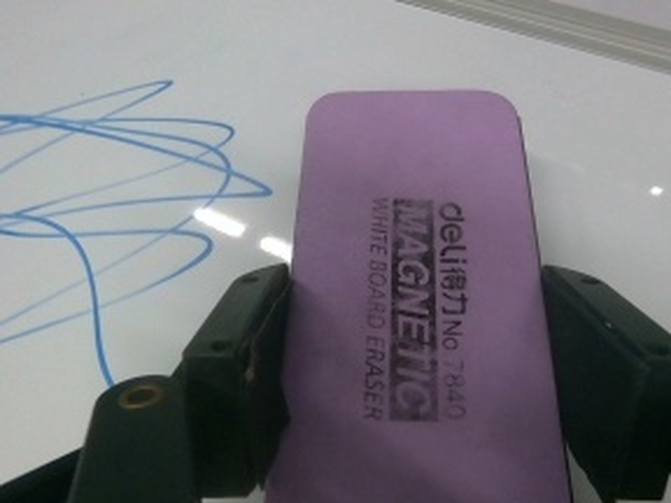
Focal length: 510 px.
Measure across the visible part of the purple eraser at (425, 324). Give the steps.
Actual size ≈ 4.4 cm
Edges: (290, 324), (544, 324)
Size in pixels = 544 - 290 = 254 px
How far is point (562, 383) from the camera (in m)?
0.083
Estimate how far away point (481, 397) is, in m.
0.081
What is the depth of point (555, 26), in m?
0.169
